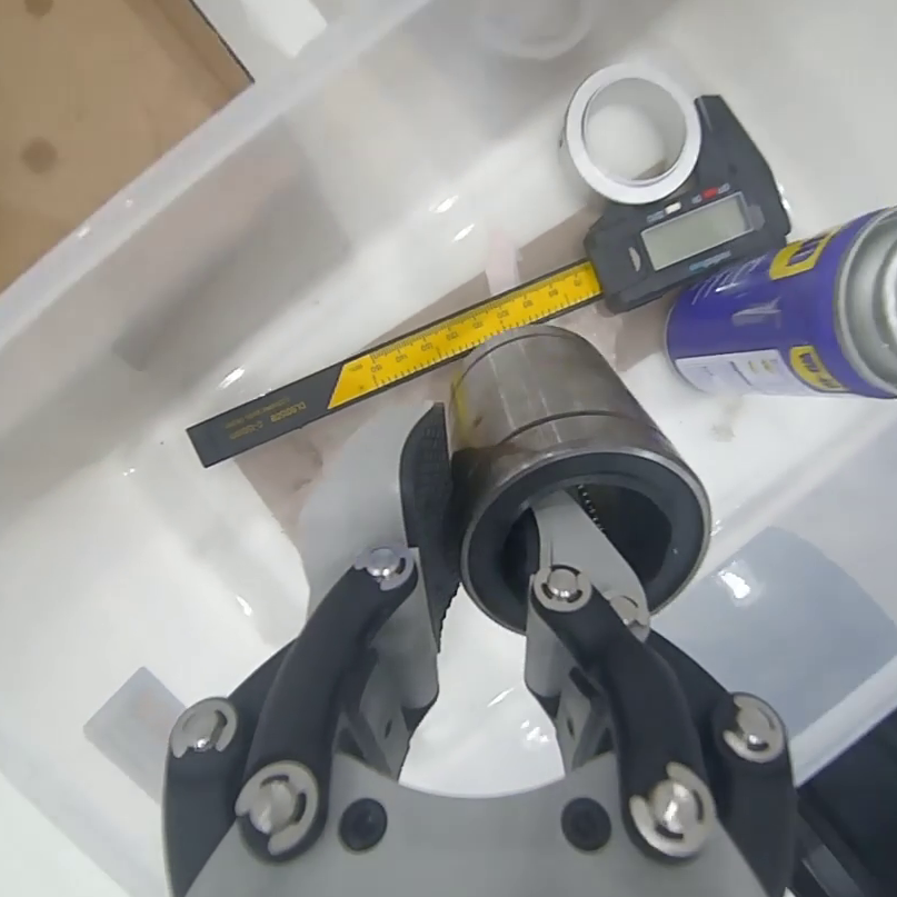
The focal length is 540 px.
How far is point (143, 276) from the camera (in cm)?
11.3
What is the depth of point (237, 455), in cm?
20.3
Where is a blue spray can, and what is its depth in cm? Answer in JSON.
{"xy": [891, 304], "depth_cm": 10.7}
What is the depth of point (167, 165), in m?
0.101
